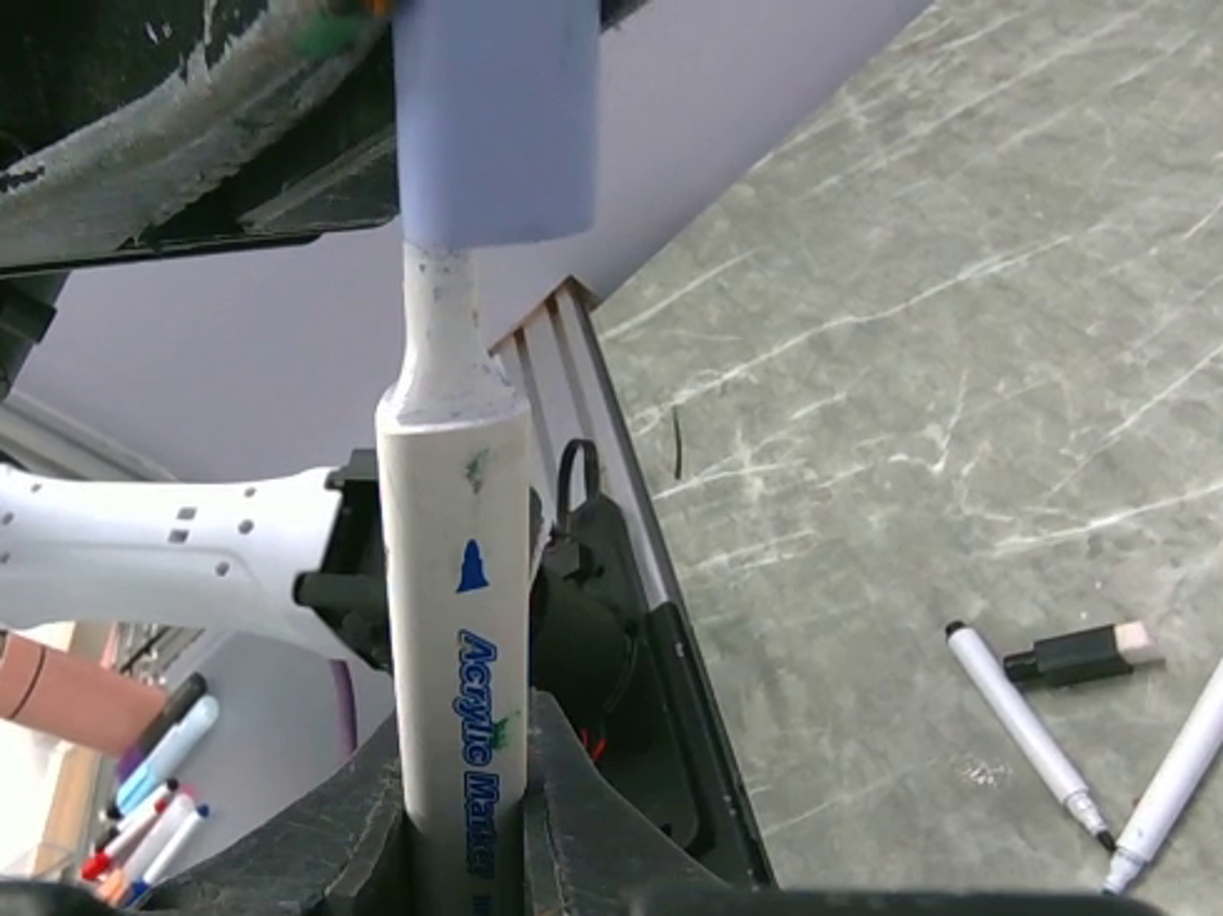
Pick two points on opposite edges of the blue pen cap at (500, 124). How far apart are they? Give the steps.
Real span: about 1.2 cm
Opposite edges: (398, 124), (595, 124)
Span in pixels = 595 - 398 = 197 px
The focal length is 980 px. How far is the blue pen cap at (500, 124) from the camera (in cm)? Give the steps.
Distance from the camera = focal length * real span / span in pixels = 980 * 1.2 / 197 = 6.0 cm
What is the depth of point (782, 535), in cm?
41.2
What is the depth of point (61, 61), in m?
0.098
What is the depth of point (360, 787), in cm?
10.2
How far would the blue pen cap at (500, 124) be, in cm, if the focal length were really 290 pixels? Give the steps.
Distance from the camera = focal length * real span / span in pixels = 290 * 1.2 / 197 = 1.8 cm
